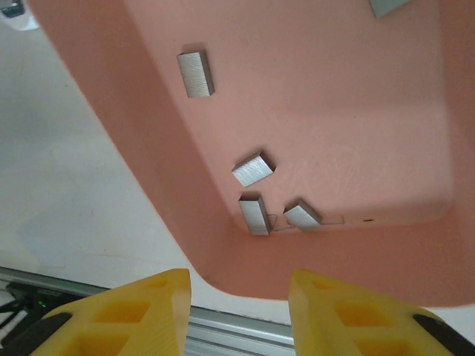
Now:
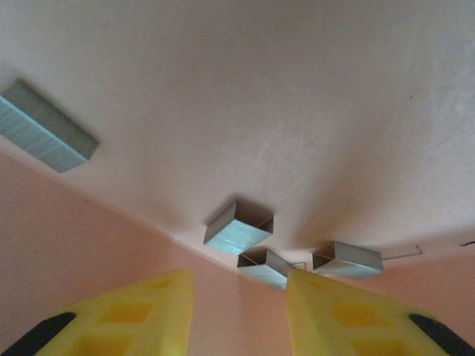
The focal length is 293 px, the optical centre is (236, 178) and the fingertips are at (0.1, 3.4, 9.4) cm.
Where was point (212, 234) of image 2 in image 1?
[239, 165]
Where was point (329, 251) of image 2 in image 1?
[295, 207]
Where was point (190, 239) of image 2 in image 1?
[221, 168]
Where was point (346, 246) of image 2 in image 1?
[306, 205]
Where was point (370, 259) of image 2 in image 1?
[316, 219]
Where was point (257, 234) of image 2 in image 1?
[264, 171]
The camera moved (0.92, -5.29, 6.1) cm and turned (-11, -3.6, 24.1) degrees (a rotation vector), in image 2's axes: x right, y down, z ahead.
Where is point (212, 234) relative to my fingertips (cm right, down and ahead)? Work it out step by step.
Same point in image 1: (239, 165)
Lens distortion: small
With the camera's turn undone = (239, 165) rotated by (11, 3.6, -24.1) degrees = (240, 105)
Shift in y = 105 - 234 = -129 px
Pixels from centre = 105 - 178 = -73 px
Depth = (focal length * move down - pixels from centre * move ahead) / shift = (293 * (-5.29) - (-73) * 6.1) / (-129) = (-1549.97 - (-445.3)) / (-129) = -1104.67 / (-129) = 8.6 cm
Right of the camera = (x - centre x) * depth / focal length = (212 - 236) * 8.6 / 293 = -0.7 cm
Down from the camera = (y - centre y) * depth / focal length = (234 - 178) * 8.6 / 293 = 1.6 cm
From the fingertips = (right, down, depth) - fingertips = (-0.7, 1.6, 8.6) - (0.1, 3.4, 9.4) = (-0.8, -1.8, -0.8) cm
Between the fingers? no
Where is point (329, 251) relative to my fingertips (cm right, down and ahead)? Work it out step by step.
Same point in image 1: (295, 207)
Lens distortion: small
With the camera's turn undone = (295, 207) rotated by (11, 3.6, -24.1) degrees = (310, 121)
Shift in y = 121 - 251 = -130 px
Pixels from centre = 121 - 178 = -57 px
Depth = (focal length * move down - pixels from centre * move ahead) / shift = (293 * (-5.29) - (-57) * 6.1) / (-130) = (-1549.97 - (-347.7)) / (-130) = -1202.27 / (-130) = 9.2 cm
Right of the camera = (x - centre x) * depth / focal length = (329 - 236) * 9.2 / 293 = 2.9 cm
Down from the camera = (y - centre y) * depth / focal length = (251 - 178) * 9.2 / 293 = 2.3 cm
From the fingertips = (right, down, depth) - fingertips = (2.9, 2.3, 9.2) - (0.1, 3.4, 9.4) = (2.8, -1.1, -0.2) cm
Between the fingers? maybe
